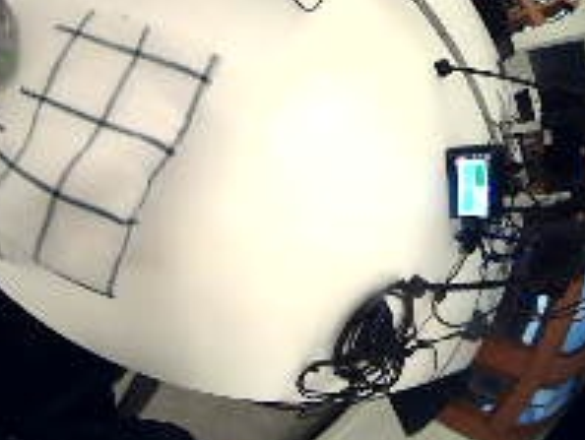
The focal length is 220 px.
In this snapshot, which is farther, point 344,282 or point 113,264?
point 344,282

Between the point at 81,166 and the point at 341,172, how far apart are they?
0.846 ft

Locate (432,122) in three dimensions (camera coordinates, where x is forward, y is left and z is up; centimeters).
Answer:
(35.0, -26.2, 15.7)

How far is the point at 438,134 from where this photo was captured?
1.186 ft

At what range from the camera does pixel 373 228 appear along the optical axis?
304mm

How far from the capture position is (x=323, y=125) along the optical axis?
0.24 metres

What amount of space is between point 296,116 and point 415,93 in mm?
248

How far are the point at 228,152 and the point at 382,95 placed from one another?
236 mm

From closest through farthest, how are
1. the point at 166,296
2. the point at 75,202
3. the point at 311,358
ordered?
the point at 75,202 < the point at 166,296 < the point at 311,358

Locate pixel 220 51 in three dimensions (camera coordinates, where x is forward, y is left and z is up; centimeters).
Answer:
(16.1, 6.3, 15.6)

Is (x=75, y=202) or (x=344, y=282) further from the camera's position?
(x=344, y=282)

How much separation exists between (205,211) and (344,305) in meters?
0.22

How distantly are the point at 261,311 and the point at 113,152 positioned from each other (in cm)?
21.6

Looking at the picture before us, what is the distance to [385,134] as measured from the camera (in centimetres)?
28.9

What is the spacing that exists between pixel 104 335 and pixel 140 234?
11.7cm

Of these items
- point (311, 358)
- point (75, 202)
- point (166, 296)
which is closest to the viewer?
point (75, 202)

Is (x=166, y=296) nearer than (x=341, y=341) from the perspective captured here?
Yes

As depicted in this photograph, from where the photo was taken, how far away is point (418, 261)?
368 mm

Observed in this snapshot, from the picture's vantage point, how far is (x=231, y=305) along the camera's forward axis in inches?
9.06

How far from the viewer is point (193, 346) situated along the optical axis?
21.8 cm

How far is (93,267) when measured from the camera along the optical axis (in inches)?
5.39

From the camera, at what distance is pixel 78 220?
0.12m

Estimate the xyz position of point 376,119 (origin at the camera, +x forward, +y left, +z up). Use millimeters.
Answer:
(278, -119, 128)
